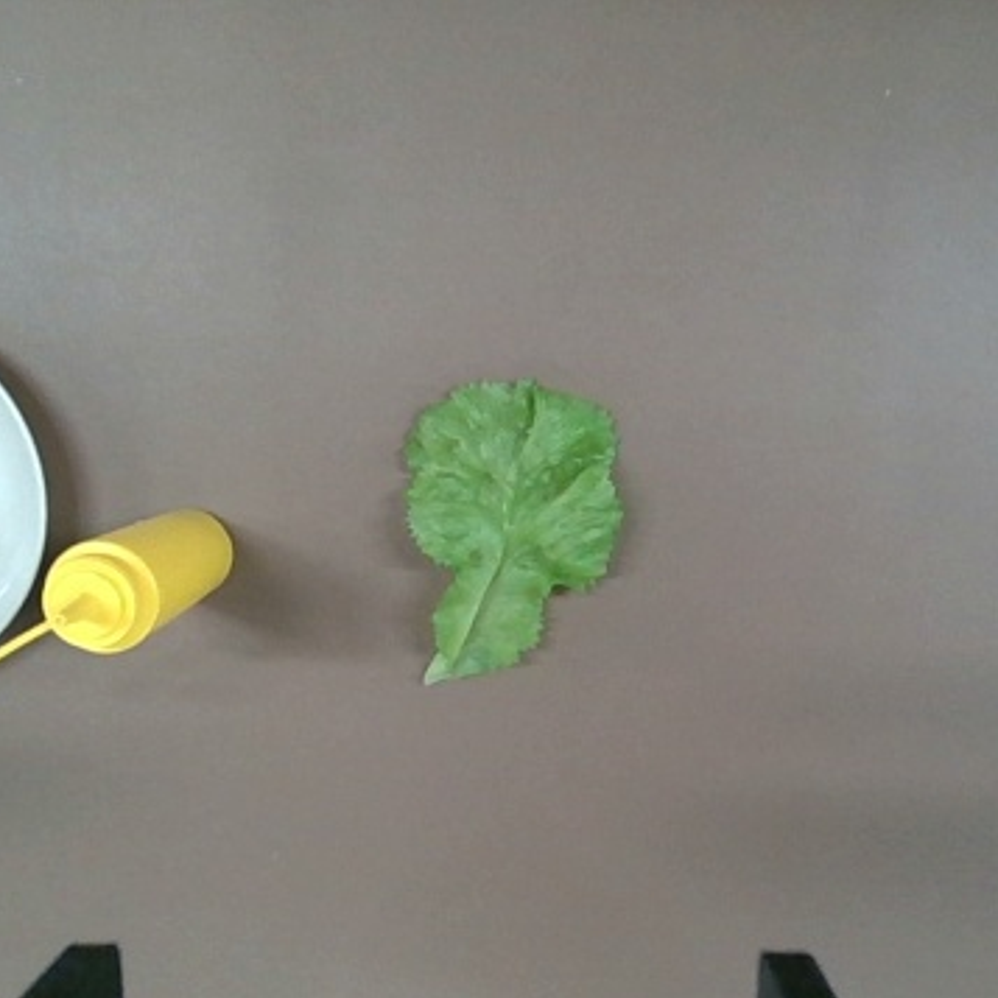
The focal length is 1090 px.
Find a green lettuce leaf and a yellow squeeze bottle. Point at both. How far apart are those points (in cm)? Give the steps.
Green lettuce leaf: at (510, 459), depth: about 55.9 cm
Yellow squeeze bottle: at (127, 580), depth: about 43.7 cm
Offset in the image plane: about 16.6 cm
Depth offset = 55.9 - 43.7 = 12.2 cm
Straight-line distance = sqrt(offset in the image plane^2 + depth offset^2) = sqrt(16.6^2 + 12.2^2) = 20.6 cm
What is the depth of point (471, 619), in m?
0.566
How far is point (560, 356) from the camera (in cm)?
56.8
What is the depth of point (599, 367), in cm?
56.9
